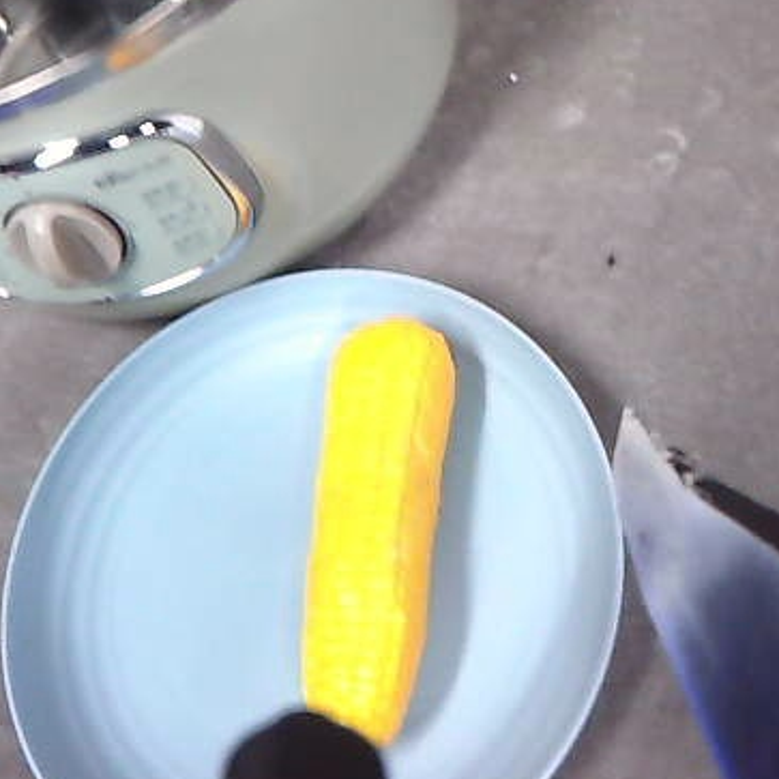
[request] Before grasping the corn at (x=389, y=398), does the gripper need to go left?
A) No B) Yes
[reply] A) No
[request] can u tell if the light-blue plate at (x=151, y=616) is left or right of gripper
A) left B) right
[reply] A) left
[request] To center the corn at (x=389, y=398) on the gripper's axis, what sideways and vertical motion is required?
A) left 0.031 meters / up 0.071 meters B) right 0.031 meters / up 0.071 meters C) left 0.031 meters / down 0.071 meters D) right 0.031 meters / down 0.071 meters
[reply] D) right 0.031 meters / down 0.071 meters
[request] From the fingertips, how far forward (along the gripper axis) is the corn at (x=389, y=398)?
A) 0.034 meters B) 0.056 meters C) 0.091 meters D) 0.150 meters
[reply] D) 0.150 meters
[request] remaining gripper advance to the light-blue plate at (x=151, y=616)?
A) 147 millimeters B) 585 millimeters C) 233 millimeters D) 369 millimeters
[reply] A) 147 millimeters
